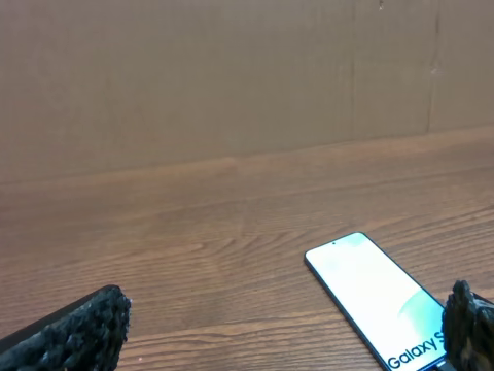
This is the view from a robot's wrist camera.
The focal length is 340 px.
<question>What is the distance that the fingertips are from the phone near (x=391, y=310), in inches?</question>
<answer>8.7 in</answer>
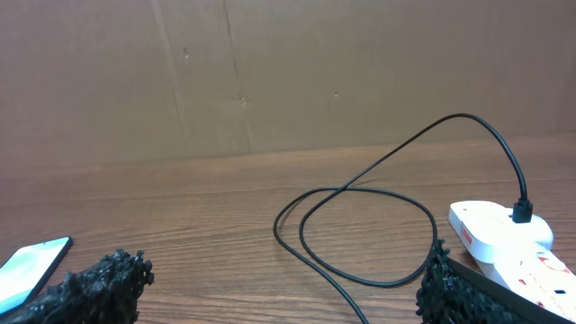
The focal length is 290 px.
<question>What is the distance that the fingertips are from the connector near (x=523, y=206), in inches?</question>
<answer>11.0 in</answer>
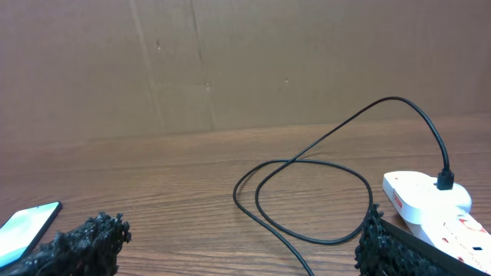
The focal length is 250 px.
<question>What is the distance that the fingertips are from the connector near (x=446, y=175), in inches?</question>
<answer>11.0 in</answer>
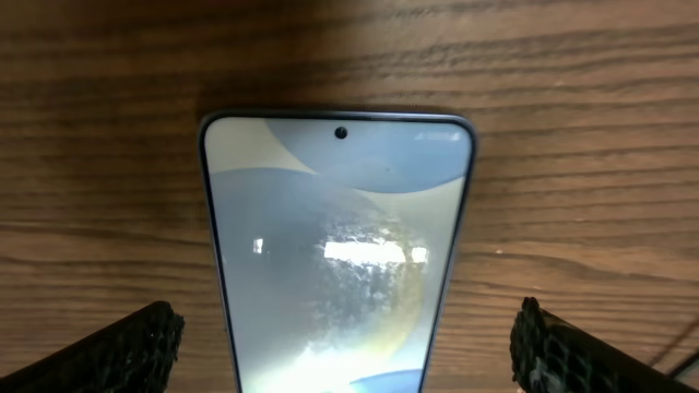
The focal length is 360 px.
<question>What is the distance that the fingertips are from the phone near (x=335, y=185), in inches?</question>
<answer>1.5 in</answer>
